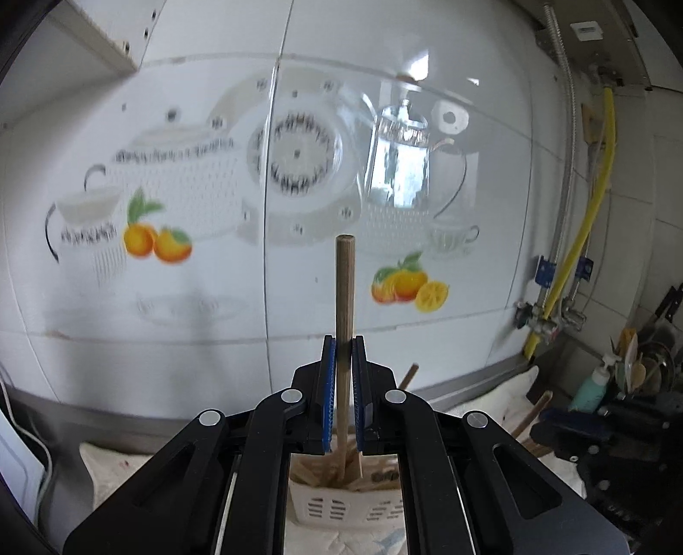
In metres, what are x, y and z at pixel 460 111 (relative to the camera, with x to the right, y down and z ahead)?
(0.124, -0.173, 0.218)

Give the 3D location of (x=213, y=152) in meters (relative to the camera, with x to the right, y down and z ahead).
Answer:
(-0.097, -0.095, 0.170)

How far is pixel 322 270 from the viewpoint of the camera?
232mm

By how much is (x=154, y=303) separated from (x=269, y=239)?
0.12 meters

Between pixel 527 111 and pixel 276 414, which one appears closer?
pixel 276 414

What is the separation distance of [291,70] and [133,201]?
0.16m

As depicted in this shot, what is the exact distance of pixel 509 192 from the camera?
0.27 metres

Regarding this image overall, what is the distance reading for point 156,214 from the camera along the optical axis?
0.17 metres

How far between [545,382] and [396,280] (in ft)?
1.80

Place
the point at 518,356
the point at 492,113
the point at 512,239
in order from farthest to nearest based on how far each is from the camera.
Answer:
the point at 518,356 → the point at 512,239 → the point at 492,113

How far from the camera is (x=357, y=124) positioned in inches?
7.73

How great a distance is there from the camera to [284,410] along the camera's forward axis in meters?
0.07

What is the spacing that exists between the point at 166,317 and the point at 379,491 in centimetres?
23.7

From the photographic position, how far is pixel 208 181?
0.18m

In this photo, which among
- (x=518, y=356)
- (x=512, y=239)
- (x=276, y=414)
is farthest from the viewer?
(x=518, y=356)

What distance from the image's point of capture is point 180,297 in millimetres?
197

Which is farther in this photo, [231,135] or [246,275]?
[246,275]

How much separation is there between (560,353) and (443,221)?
1.715ft

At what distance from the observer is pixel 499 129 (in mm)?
240

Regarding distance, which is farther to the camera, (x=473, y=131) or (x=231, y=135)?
(x=473, y=131)

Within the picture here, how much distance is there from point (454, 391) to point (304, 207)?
1.068 feet

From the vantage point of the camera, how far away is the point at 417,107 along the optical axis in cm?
20.5

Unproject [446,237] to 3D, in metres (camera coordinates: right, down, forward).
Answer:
(0.110, -0.042, 0.262)
